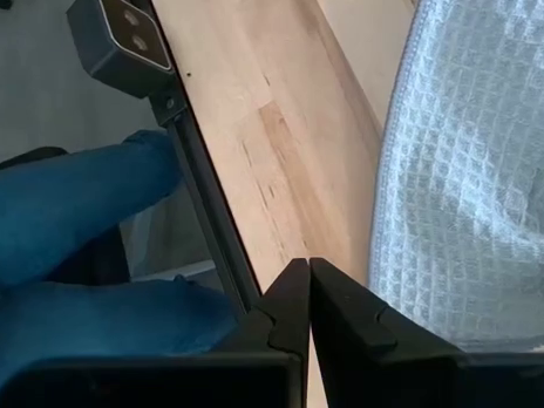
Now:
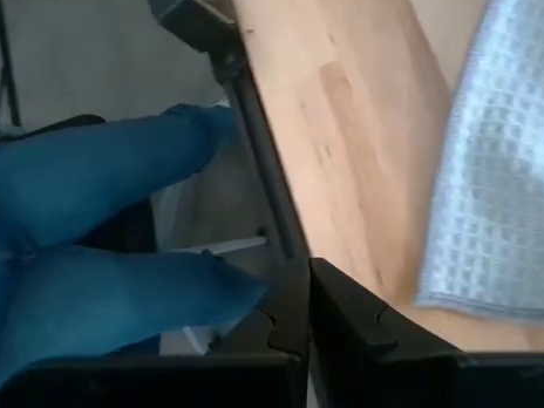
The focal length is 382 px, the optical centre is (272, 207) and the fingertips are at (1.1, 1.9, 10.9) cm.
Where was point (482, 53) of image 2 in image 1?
[405, 94]
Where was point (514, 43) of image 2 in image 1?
[433, 84]
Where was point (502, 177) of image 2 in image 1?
[433, 213]
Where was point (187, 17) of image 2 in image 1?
[120, 68]
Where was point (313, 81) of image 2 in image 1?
[252, 122]
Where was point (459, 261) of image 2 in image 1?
[402, 295]
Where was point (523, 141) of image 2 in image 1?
[449, 177]
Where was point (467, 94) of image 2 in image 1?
[395, 133]
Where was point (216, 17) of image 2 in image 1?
[150, 65]
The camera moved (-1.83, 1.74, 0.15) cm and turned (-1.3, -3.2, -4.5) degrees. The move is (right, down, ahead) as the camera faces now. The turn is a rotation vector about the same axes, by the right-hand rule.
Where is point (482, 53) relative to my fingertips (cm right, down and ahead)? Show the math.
In image 1: (405, 94)
Lens distortion: small
With the camera's turn undone = (405, 94) rotated by (1.3, 3.2, 4.5) degrees = (440, 94)
Parallax in x = 440 - 482 = -42 px
Pixels from centre = 440 - 272 = 168 px
Depth = (focal length * move right - pixels from centre * move ahead) / parallax = (382 * (-1.83) - 168 * 0.15) / (-42) = (-699.06 - 25.2) / (-42) = -724.26 / (-42) = 17.2 cm
Right of the camera ≈ 9.6 cm
Down from the camera ≈ -7.0 cm
Offset = (right, down, depth) - fingertips = (9.6, -7.0, 17.2) - (1.1, 1.9, 10.9) = (8.5, -8.9, 6.3) cm
Between the fingers? no
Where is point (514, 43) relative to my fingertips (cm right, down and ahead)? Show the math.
In image 1: (433, 84)
Lens distortion: small
With the camera's turn undone = (433, 84) rotated by (1.3, 3.2, 4.5) degrees = (470, 85)
Parallax in x = 470 - 514 = -44 px
Pixels from centre = 470 - 272 = 198 px
Depth = (focal length * move right - pixels from centre * move ahead) / parallax = (382 * (-1.83) - 198 * 0.15) / (-44) = (-699.06 - 29.7) / (-44) = -728.76 / (-44) = 16.6 cm
Right of the camera ≈ 10.7 cm
Down from the camera ≈ -7.2 cm
Offset = (right, down, depth) - fingertips = (10.7, -7.2, 16.6) - (1.1, 1.9, 10.9) = (9.6, -9.1, 5.7) cm
Between the fingers? no
